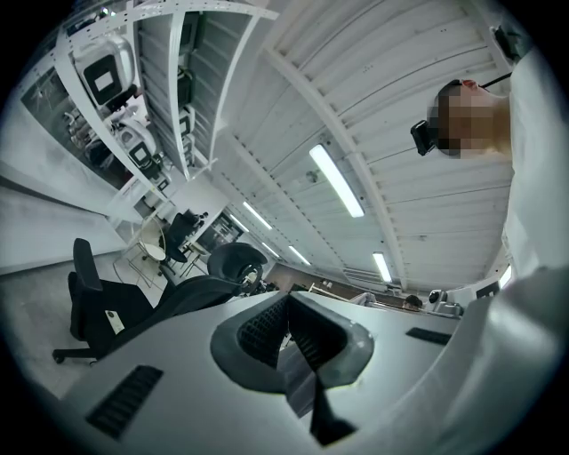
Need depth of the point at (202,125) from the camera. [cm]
~118.1 centimetres
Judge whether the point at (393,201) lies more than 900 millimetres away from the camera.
yes
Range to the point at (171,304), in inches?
~9.1 inches
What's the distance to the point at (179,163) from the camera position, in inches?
~51.6 inches
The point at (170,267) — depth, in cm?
~204.3 centimetres
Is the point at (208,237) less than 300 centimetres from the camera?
no
